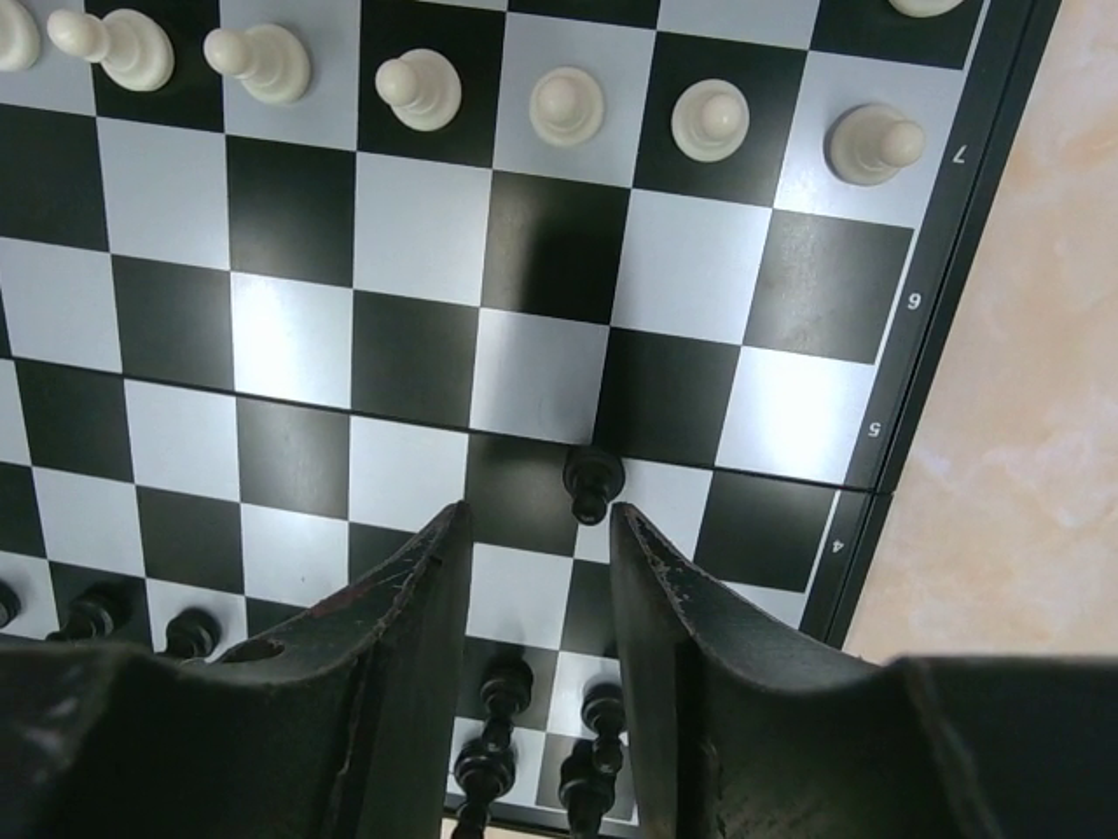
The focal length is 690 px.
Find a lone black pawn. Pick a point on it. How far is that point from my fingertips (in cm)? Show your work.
Where the fingertips would meet: pixel (541, 518), depth: about 14.9 cm
Lone black pawn: pixel (594, 481), depth: about 16.6 cm
Forward = object depth - fingertip depth = 16.6 - 14.9 = 1.7 cm
Right of the fingertips: about 1.2 cm
Down from the fingertips: about -0.7 cm
Distance = sqrt(forward^2 + right^2 + down^2) = sqrt(1.7^2 + 1.2^2 + (-0.7)^2) = 2.2 cm
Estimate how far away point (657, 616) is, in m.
0.087
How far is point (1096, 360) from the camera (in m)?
0.171
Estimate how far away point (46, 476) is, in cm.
19.4
